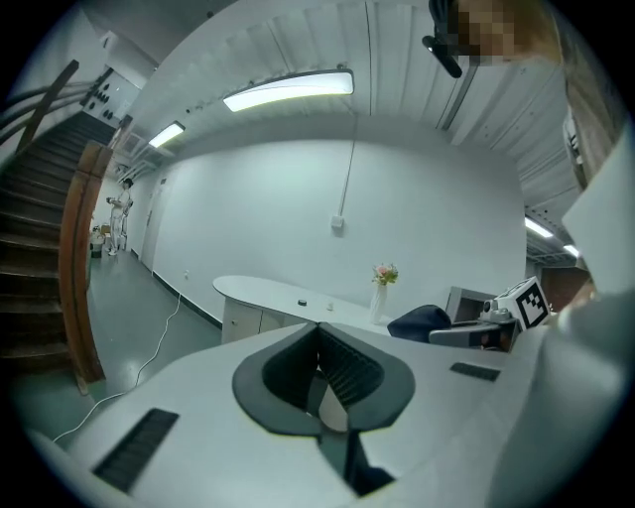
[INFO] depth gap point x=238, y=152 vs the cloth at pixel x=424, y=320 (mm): 1422
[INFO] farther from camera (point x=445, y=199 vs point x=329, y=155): point x=329, y=155
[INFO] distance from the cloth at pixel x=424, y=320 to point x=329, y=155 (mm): 1517
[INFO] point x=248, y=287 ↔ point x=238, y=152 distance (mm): 1770
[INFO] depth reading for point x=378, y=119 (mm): 1223
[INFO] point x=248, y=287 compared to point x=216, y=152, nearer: point x=248, y=287
